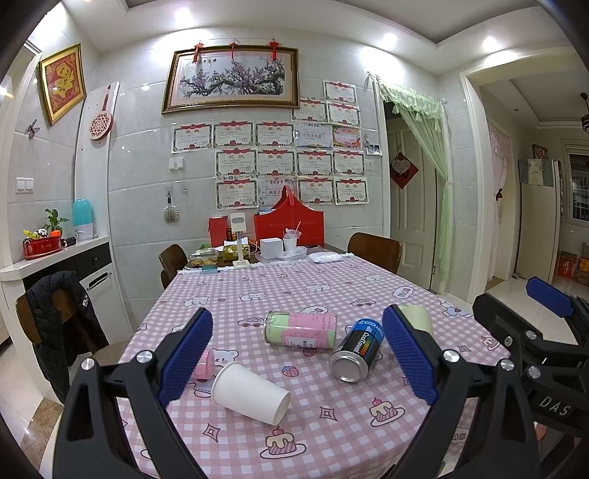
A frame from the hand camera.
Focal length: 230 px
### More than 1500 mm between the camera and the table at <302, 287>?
Nope

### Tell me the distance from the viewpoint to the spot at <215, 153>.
The spot at <215, 153> sits about 1315 mm away.

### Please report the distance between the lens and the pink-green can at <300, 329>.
Looks like 387 mm.

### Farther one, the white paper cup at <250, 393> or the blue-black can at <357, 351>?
The blue-black can sits farther back.

